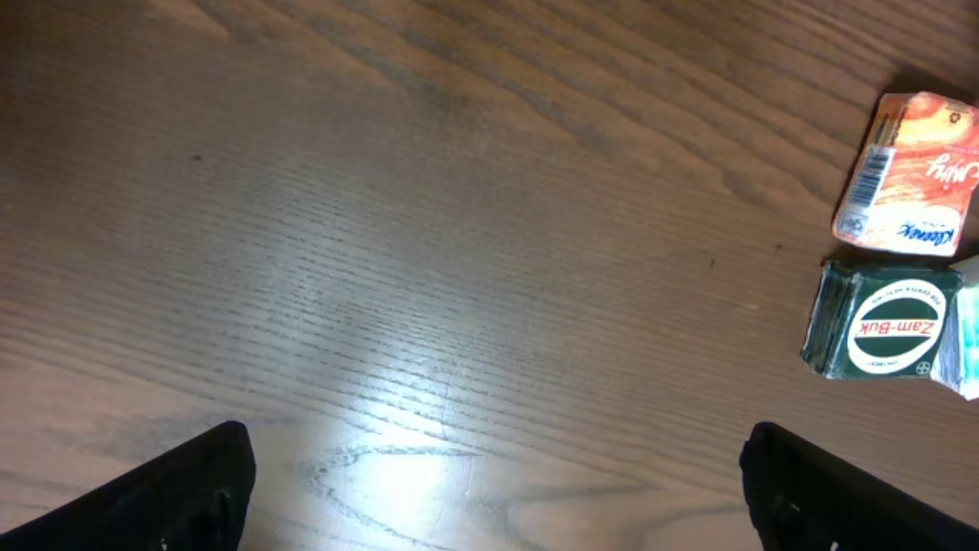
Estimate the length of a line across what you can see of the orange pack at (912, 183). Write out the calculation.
Physical size ≈ 7.2 cm
Edge pixels: (890, 249), (941, 97)
Apparent size = √((941 − 890)² + (249 − 97)²) = 160 px
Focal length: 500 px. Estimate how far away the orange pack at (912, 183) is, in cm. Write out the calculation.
Depth = focal length × physical size ÷ apparent size = 500 × 7.2 ÷ 160 = 22.5 cm
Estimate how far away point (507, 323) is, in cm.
27.0
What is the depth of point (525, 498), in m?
0.306
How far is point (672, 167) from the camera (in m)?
0.252
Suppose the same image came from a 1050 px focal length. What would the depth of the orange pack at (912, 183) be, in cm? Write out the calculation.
Depth = focal length × physical size ÷ apparent size = 1050 × 7.2 ÷ 160 = 47.2 cm
